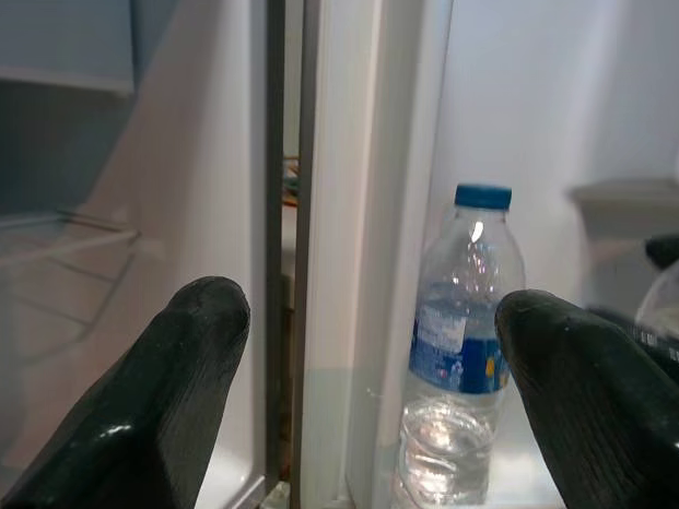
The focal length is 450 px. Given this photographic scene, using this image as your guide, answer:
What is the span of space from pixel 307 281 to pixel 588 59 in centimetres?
22.1

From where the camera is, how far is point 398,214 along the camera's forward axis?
23.3 centimetres

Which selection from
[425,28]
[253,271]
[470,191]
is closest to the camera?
[425,28]

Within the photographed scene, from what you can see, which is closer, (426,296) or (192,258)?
(426,296)

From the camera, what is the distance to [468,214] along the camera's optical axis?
0.828ft

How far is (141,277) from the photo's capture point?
35.8 centimetres

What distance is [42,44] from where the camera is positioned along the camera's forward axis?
25.4 cm

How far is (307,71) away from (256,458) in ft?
0.941

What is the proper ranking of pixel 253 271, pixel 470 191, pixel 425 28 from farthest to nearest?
pixel 253 271
pixel 470 191
pixel 425 28

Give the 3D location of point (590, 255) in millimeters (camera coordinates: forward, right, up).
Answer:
(298, 170, 0)

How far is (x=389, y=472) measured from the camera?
280mm

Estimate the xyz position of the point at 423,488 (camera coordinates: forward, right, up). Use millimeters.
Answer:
(281, 54, -149)

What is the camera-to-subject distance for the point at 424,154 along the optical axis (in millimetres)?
215

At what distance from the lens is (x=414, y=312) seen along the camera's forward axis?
24.7cm

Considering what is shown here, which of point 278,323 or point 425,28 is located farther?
point 278,323

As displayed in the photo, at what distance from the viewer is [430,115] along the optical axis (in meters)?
0.205

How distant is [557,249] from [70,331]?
1.320ft

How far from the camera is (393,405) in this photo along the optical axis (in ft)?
0.883

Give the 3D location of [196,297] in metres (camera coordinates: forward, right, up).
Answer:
(0.085, -0.027, -0.008)

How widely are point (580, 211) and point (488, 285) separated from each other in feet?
0.316

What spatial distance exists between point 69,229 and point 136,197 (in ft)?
0.210

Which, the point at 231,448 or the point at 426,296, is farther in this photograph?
the point at 231,448

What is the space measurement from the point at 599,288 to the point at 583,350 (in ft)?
0.903
